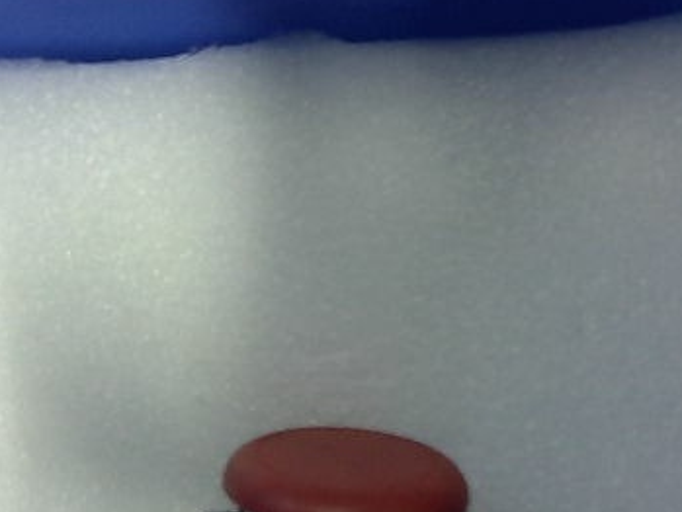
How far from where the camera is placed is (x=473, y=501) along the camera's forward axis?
0.168m

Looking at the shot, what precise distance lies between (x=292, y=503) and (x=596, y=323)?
6.5cm

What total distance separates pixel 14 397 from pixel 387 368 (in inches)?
2.68

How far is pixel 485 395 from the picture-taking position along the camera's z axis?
0.547ft

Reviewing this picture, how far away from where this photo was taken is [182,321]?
0.533 feet

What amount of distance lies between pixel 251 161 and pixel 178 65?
21 mm

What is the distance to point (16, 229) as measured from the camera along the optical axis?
6.30 inches

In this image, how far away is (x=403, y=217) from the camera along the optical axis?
16.4cm

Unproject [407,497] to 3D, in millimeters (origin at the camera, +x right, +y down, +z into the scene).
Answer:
(10, 37, 141)

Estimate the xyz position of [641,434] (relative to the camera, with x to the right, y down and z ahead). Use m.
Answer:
(0.054, 0.032, 0.168)

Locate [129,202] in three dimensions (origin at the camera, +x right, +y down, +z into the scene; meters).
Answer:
(-0.038, -0.010, 0.161)

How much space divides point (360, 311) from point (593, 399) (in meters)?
0.045

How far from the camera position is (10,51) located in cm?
16.0

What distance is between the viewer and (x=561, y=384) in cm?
16.7

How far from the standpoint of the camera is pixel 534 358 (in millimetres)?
167

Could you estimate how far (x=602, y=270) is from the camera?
0.166 meters

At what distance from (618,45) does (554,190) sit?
2.8 centimetres

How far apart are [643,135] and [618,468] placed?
60mm
